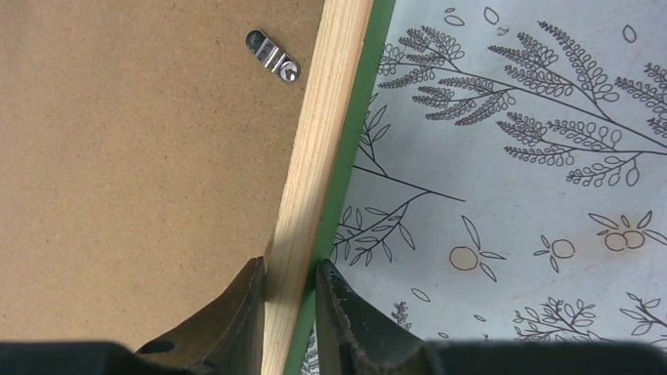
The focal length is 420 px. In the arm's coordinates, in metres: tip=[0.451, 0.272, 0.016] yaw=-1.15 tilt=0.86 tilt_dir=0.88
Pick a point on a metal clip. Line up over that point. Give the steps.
Metal clip: at (270, 55)
Going straight down, the gripper lands at: (290, 268)
Error right in the image ≈ -0.008 m
Error up in the image ≈ 0.074 m
Image right, in the arm's axes = (cos(yaw), sin(yaw)) = (cos(-1.15), sin(-1.15)) = (0.408, -0.913)
Image up, in the arm's axes = (-sin(yaw), cos(yaw)) = (0.913, 0.408)
Move = error right × image right + error up × image up = -0.008 × (0.408, -0.913) + 0.074 × (0.913, 0.408) = (0.064, 0.037) m
Goal = tip + move = (0.451, 0.272) + (0.064, 0.037) = (0.515, 0.309) m
Length of the move = √(0.064² + 0.037²) = 0.074 m
Already lined up (within 0.02 m)? 0.074 ≥ 0.02, so no
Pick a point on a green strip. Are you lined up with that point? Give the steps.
Green strip: at (336, 204)
Going straight down, the gripper lands at: (290, 268)
Error right in the image ≈ 0.014 m
Error up in the image ≈ 0.022 m
Image right, in the arm's axes = (cos(yaw), sin(yaw)) = (cos(-1.15), sin(-1.15)) = (0.408, -0.913)
Image up, in the arm's axes = (-sin(yaw), cos(yaw)) = (0.913, 0.408)
Move = error right × image right + error up × image up = 0.014 × (0.408, -0.913) + 0.022 × (0.913, 0.408) = (0.026, -0.004) m
Goal = tip + move = (0.451, 0.272) + (0.026, -0.004) = (0.477, 0.268) m
Length of the move = √(0.026² + (-0.004)²) = 0.026 m
Lined up (within 0.02 m)? 0.026 ≥ 0.02, so no
